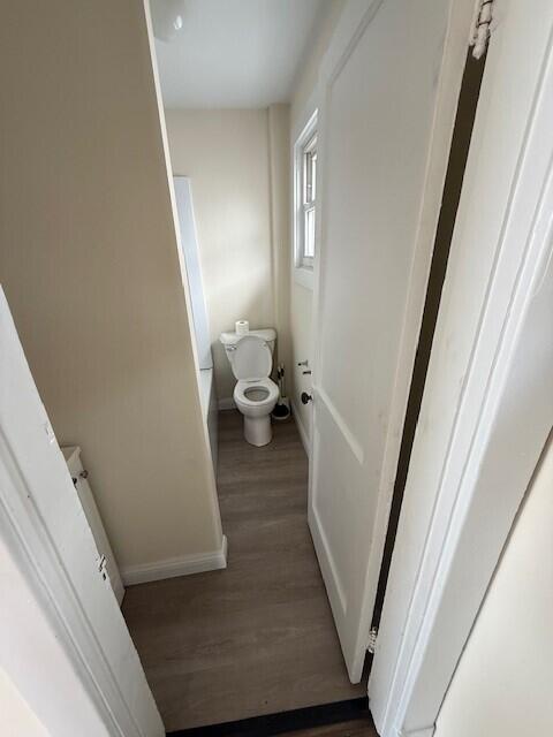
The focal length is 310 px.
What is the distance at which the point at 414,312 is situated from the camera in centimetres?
58

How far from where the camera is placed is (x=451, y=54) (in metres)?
0.44

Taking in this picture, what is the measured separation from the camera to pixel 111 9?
73 centimetres

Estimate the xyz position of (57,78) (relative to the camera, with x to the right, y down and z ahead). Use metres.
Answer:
(-0.55, -0.73, 0.76)

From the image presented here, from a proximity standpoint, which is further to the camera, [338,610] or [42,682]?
[338,610]

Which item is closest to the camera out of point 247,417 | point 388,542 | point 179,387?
point 388,542

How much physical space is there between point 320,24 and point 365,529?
205 centimetres

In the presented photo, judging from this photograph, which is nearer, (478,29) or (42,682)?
(478,29)

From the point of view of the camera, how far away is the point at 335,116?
0.90 meters

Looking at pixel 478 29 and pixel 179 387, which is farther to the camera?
pixel 179 387

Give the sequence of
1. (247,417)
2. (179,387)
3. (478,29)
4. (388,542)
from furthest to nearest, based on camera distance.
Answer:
1. (247,417)
2. (179,387)
3. (388,542)
4. (478,29)

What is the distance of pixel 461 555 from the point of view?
23.2 inches

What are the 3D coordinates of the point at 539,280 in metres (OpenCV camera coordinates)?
(0.33, -0.11, 0.39)

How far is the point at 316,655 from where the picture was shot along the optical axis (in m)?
1.14

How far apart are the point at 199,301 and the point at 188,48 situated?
1.46 m

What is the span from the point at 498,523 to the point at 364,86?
97 cm

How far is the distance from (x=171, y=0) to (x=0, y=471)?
168 centimetres

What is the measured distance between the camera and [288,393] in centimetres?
284

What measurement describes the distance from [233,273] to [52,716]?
7.95ft

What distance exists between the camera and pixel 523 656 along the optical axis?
567 mm

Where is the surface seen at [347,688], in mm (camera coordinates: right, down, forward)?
(245, 1106, 1057)

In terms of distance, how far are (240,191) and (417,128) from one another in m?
2.10

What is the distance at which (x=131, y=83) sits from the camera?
0.79 metres
